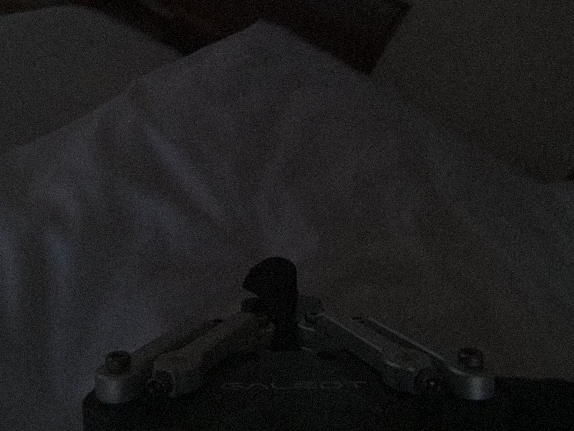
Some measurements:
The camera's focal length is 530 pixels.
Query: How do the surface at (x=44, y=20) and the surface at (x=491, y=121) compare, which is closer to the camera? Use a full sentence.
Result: Measured from the camera, the closer of the surface at (x=44, y=20) and the surface at (x=491, y=121) is the surface at (x=44, y=20).
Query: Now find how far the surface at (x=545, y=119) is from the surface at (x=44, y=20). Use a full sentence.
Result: Measured in 3D, the distance from the surface at (x=44, y=20) to the surface at (x=545, y=119) is 10.6 ft.
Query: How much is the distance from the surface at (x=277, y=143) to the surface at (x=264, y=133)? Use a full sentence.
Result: The Euclidean distance from the surface at (x=277, y=143) to the surface at (x=264, y=133) measures 0.1 ft.
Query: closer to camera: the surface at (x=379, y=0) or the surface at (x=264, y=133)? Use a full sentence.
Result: Of the surface at (x=379, y=0) and the surface at (x=264, y=133), the camera is closer to the surface at (x=264, y=133).
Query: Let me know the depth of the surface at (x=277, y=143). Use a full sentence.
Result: The depth of the surface at (x=277, y=143) is 2.4 ft.
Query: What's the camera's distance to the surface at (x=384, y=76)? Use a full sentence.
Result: The surface at (x=384, y=76) is at a depth of 11.3 ft.
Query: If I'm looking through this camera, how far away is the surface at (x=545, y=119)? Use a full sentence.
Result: The surface at (x=545, y=119) appears at a camera distance of 11.5 ft.
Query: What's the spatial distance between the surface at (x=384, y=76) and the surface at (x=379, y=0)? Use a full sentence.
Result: The direct distance between the surface at (x=384, y=76) and the surface at (x=379, y=0) works out to 2.2 ft.
